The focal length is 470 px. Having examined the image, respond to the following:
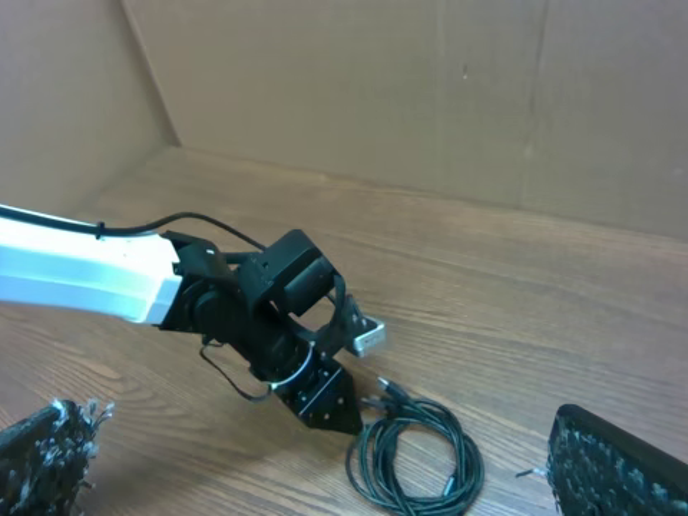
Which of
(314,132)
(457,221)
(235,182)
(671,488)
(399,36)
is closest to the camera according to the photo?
(671,488)

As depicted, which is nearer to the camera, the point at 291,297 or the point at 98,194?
the point at 291,297

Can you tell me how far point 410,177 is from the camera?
0.862 m

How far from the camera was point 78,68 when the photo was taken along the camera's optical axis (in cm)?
96.4

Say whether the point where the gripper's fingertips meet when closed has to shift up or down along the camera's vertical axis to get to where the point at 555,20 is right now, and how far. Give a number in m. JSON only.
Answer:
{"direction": "up", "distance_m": 0.334}

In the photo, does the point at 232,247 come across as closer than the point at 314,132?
Yes

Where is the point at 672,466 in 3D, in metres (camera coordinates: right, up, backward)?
(0.048, -0.030, -0.069)

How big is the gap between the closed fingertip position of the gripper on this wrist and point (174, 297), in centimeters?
30.5

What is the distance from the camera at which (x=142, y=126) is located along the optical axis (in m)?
1.129

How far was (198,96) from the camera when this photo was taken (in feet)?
3.332

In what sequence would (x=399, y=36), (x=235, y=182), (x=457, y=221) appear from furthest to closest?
1. (x=235, y=182)
2. (x=457, y=221)
3. (x=399, y=36)

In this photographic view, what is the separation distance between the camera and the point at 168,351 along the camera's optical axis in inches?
26.88

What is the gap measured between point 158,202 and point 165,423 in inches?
21.23

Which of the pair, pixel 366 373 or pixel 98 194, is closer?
pixel 366 373

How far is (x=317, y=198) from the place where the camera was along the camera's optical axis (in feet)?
2.967

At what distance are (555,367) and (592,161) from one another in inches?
12.24

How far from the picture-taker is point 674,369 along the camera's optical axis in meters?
0.551

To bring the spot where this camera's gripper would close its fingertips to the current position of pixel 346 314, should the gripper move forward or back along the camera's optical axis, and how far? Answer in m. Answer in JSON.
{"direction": "forward", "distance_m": 0.387}

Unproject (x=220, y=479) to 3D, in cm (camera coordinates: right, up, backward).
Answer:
(-14.4, -25.8, -53.4)

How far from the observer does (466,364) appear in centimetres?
59.5

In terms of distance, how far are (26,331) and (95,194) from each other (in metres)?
0.406

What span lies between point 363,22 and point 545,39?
0.268 meters

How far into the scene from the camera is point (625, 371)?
557 millimetres

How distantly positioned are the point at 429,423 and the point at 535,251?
1.079 ft

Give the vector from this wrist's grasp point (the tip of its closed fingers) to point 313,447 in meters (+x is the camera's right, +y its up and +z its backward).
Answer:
(-0.032, -0.189, -0.451)

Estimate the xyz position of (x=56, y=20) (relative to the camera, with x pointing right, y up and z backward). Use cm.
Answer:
(-57.8, 47.7, -90.2)

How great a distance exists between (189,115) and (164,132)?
0.150 metres
